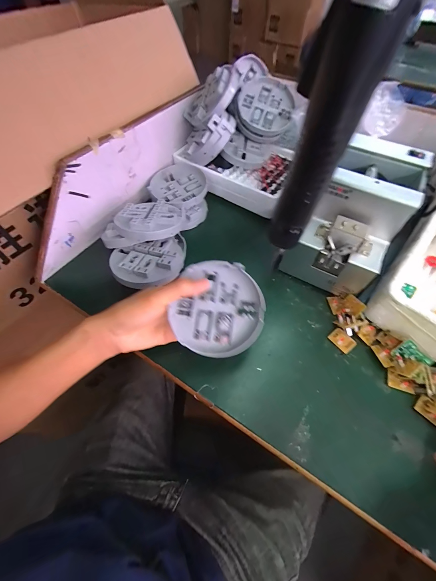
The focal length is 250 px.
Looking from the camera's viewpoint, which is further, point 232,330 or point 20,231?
point 20,231

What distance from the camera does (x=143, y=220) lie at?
35.6cm

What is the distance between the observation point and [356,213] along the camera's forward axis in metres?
0.332

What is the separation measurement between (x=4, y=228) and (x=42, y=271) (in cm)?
8.3

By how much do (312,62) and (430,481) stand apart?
39.0cm

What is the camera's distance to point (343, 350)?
0.334 metres

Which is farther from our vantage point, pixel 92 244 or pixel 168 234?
pixel 92 244

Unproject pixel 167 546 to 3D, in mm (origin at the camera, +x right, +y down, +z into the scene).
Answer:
(-68, 344, 333)

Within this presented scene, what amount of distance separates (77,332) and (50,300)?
28.5cm

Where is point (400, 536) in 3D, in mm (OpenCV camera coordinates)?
(178, 239, 242)

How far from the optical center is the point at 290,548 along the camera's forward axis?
408 millimetres

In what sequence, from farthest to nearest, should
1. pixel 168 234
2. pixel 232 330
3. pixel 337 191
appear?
pixel 168 234 → pixel 337 191 → pixel 232 330

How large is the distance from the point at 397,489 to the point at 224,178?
1.621 ft

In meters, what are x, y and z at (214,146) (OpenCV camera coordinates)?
(-0.006, -0.258, 0.444)

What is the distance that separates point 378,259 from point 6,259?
553mm

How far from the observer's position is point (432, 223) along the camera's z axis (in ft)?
1.113

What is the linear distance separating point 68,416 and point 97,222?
73.2cm

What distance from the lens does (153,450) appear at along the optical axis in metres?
0.457

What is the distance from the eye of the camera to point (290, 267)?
39.1cm

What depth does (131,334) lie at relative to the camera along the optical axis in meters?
0.280

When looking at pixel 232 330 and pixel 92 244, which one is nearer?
pixel 232 330

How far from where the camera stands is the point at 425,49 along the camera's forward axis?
1.069m

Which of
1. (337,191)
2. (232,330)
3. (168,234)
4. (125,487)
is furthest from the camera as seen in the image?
(125,487)
